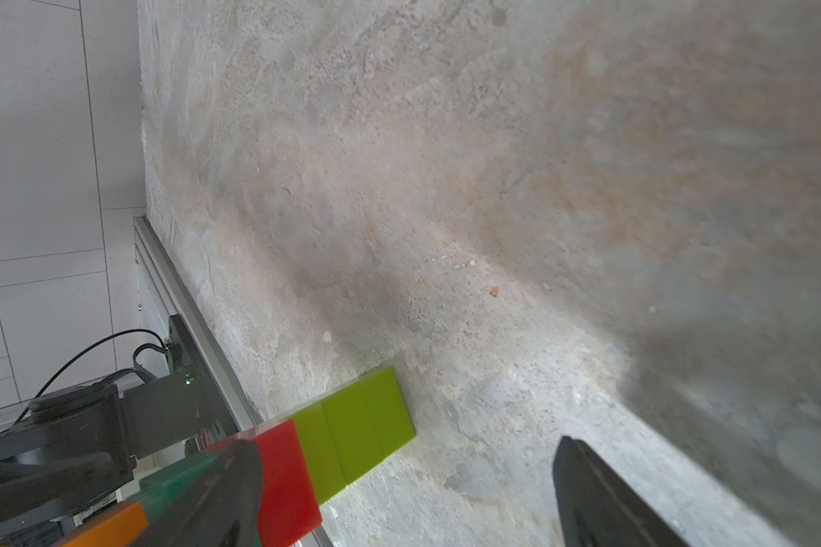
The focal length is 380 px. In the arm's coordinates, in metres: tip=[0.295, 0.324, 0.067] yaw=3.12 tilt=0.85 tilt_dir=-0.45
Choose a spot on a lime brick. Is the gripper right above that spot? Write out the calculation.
Lime brick: at (359, 447)
Going straight down, the gripper lands at: (517, 378)
Gap right in the image: about -0.054 m
Gap up in the image: about -0.038 m
Image right, in the arm's axes = (cos(yaw), sin(yaw)) = (cos(3.12), sin(3.12)) = (-1.000, 0.022)
Image up, in the arm's axes = (-sin(yaw), cos(yaw)) = (-0.022, -1.000)
Move = gap right * image right + gap up * image up = -0.054 * (-1.000, 0.022) + (-0.038) * (-0.022, -1.000) = (0.055, 0.037) m
New position = tip + move = (0.295, 0.324) + (0.055, 0.037) = (0.350, 0.361) m
Length of the move = sqrt(0.055^2 + 0.037^2) = 0.066 m
Lined up (within 0.02 m)? 0.066 >= 0.02, so no
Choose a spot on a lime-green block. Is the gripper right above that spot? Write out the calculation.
Lime-green block: at (309, 419)
Going straight down, the gripper lands at: (517, 378)
Gap right in the image: about -0.061 m
Gap up in the image: about -0.022 m
Image right, in the arm's axes = (cos(yaw), sin(yaw)) = (cos(3.12), sin(3.12)) = (-1.000, 0.022)
Image up, in the arm's axes = (-sin(yaw), cos(yaw)) = (-0.022, -1.000)
Move = gap right * image right + gap up * image up = -0.061 * (-1.000, 0.022) + (-0.022) * (-0.022, -1.000) = (0.061, 0.021) m
New position = tip + move = (0.295, 0.324) + (0.061, 0.021) = (0.356, 0.345) m
Length of the move = sqrt(0.061^2 + 0.021^2) = 0.065 m
Lined up (within 0.02 m)? 0.065 >= 0.02, so no
